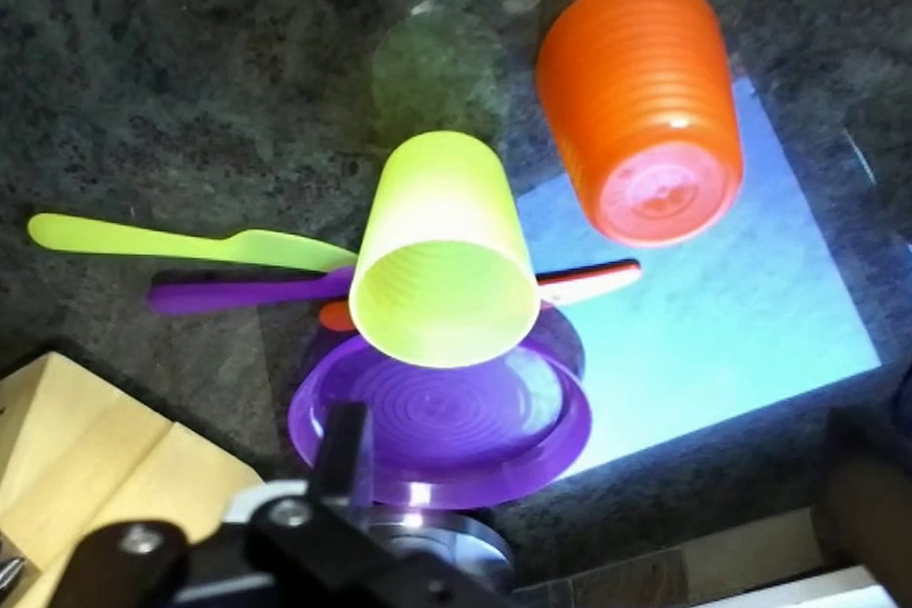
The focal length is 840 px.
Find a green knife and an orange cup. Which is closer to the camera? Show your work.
Green knife: pixel (179, 243), depth ≈ 42.0 cm
Orange cup: pixel (641, 116), depth ≈ 28.3 cm
Comparison: 28.3 < 42.0
Closer to the camera: orange cup
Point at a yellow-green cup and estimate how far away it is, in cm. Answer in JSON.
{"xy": [448, 207], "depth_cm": 32.3}
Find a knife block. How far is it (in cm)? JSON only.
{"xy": [76, 448], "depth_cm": 46.5}
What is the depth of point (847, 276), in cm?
44.5
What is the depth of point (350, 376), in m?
0.49
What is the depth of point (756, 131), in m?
0.38
